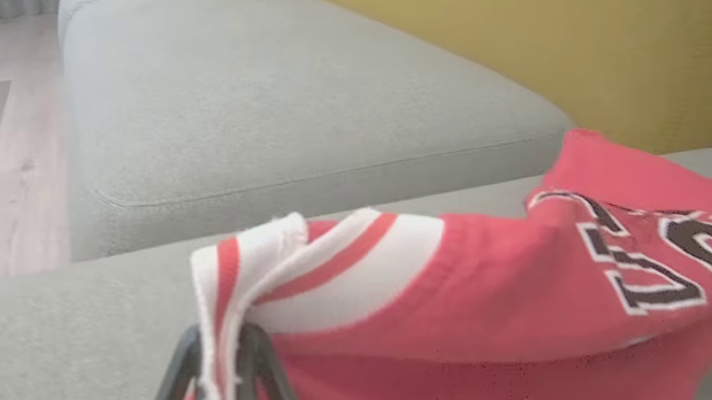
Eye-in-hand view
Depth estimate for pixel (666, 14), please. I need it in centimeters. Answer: 66.0
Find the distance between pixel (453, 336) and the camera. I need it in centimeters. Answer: 13.3
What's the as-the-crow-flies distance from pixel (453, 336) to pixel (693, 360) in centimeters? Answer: 13.1
